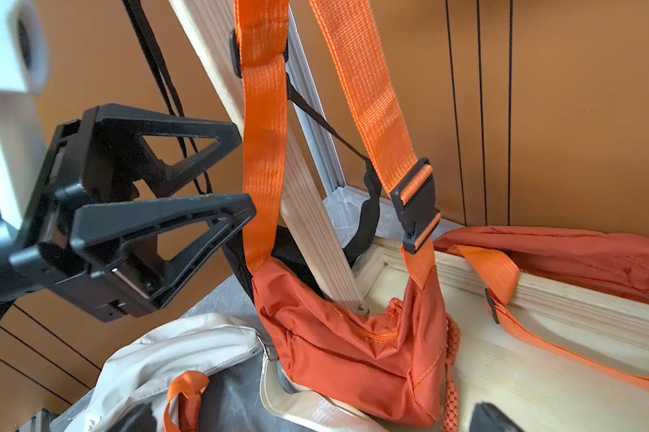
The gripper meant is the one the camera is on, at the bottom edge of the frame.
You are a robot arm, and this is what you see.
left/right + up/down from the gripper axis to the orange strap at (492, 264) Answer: right 209 mm, down 110 mm
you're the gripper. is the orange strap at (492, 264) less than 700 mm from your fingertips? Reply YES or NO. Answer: YES
